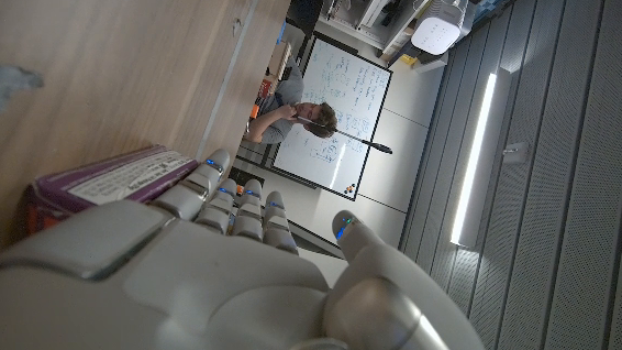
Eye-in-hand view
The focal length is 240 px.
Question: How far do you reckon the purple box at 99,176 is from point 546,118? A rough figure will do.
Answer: 2.1 m.

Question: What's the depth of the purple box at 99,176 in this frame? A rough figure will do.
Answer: 0.1 m.

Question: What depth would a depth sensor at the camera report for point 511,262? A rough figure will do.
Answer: 1.5 m.

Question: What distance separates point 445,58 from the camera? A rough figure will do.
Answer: 2.6 m.

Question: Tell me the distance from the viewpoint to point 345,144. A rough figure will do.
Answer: 2.2 m.

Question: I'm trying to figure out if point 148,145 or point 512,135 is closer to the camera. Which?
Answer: Point 148,145.

